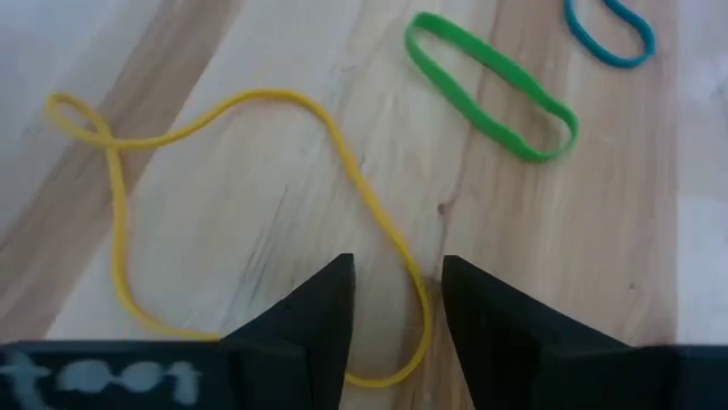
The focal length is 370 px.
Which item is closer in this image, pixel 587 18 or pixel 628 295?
pixel 628 295

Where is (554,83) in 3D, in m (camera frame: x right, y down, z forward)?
(0.072, -0.048, 0.139)

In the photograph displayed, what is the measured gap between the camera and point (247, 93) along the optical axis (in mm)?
127

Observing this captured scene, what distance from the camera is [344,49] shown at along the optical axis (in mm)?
137

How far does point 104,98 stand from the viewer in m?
0.123

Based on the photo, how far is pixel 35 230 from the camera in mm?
108

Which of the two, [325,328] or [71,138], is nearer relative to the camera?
[325,328]

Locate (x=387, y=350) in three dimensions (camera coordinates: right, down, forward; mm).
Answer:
(6, 40, 104)

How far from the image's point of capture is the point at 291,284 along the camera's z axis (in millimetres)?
108

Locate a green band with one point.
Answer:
(501, 64)

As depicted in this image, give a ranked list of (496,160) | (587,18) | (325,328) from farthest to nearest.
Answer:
1. (587,18)
2. (496,160)
3. (325,328)

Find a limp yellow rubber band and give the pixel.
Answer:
(274, 96)

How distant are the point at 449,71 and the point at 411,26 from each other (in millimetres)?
24

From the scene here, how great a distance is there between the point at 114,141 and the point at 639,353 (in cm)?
14.2

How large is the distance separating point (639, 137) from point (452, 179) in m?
0.075

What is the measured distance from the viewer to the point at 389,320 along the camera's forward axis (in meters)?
0.107

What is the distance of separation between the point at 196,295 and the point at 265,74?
0.257 feet

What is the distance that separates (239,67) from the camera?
131 mm

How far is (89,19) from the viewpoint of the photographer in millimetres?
133
